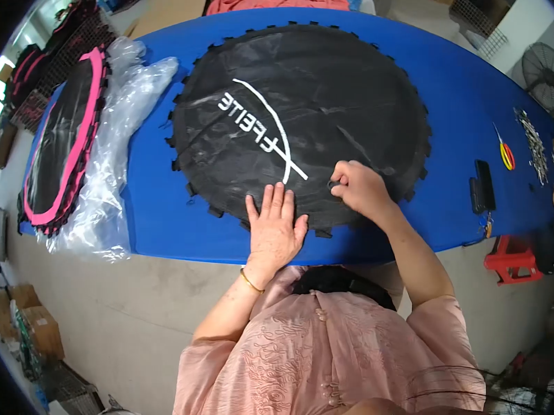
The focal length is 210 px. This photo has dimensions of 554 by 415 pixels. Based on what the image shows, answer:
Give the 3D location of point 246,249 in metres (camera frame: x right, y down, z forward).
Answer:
(-0.066, 0.090, 0.448)

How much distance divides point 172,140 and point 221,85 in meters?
0.215

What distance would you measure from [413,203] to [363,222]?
14.9cm

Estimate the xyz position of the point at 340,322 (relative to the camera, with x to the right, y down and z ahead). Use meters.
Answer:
(0.083, 0.155, 0.248)

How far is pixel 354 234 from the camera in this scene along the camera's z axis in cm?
43.5

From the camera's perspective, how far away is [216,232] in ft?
1.495

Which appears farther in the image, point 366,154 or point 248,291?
point 366,154

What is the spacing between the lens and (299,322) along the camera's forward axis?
0.253 meters

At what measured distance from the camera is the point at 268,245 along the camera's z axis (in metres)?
0.393

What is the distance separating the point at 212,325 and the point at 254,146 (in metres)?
0.400

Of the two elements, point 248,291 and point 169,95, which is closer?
point 248,291

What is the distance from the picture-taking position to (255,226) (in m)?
0.427

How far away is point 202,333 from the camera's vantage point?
1.177 feet

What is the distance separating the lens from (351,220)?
428mm

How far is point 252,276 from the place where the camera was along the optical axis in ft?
1.268

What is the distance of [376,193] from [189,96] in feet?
1.785

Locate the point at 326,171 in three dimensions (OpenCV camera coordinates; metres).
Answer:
(0.109, -0.079, 0.458)

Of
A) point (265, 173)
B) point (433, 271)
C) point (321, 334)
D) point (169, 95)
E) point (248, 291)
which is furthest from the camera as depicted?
point (169, 95)

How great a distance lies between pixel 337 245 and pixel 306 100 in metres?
0.388

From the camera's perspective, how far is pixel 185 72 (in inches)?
20.98

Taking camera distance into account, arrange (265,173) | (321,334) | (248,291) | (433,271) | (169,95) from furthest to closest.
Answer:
1. (169,95)
2. (265,173)
3. (248,291)
4. (433,271)
5. (321,334)

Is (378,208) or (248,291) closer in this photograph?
(378,208)

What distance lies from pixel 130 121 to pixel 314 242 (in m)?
0.628
